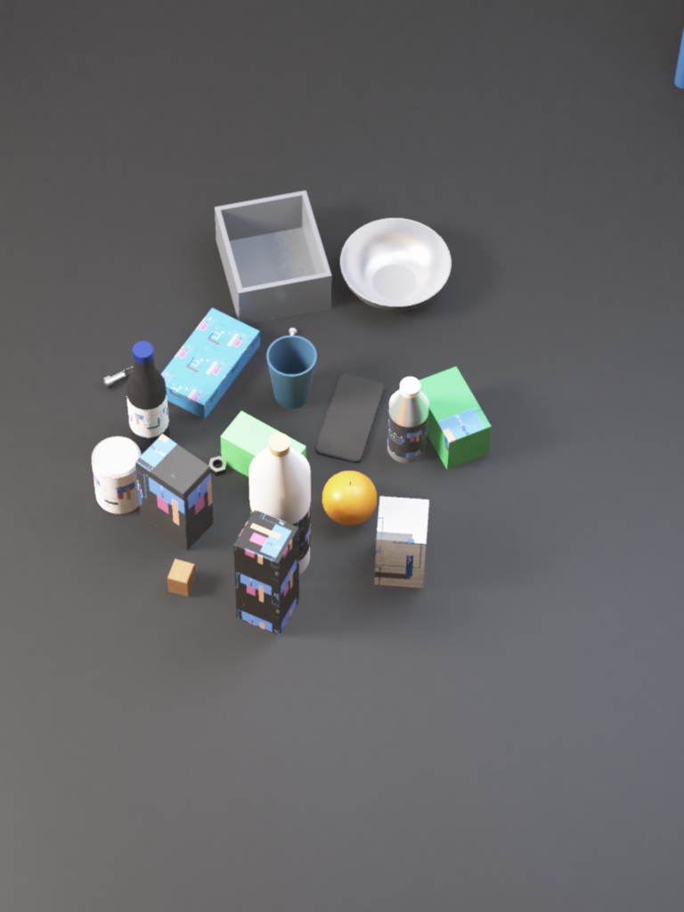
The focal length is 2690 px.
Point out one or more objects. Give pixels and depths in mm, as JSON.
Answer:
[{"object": "box", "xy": [401, 541], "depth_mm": 3924}, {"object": "can", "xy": [116, 474], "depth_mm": 4005}]

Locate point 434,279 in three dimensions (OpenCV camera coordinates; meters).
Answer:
(0.148, -0.285, 4.326)

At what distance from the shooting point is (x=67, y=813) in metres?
3.821

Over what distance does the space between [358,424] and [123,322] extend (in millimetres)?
424

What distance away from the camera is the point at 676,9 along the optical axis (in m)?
4.676

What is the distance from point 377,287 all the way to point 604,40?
66.7 centimetres

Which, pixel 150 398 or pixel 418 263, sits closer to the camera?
pixel 150 398

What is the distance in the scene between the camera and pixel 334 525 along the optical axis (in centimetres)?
408.9

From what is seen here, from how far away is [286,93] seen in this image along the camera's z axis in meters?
4.560

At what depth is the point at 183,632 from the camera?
13.072 ft

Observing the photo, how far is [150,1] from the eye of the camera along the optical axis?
4.672m

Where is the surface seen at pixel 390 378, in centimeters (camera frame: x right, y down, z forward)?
(7.7, -12.3, 424.1)

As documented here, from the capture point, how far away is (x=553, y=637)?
3.988 metres

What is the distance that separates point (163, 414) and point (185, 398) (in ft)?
0.292

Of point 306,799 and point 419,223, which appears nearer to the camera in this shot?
point 306,799

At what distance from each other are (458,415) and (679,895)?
2.681 feet

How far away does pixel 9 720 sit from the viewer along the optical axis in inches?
153.58

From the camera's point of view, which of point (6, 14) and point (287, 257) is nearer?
point (287, 257)
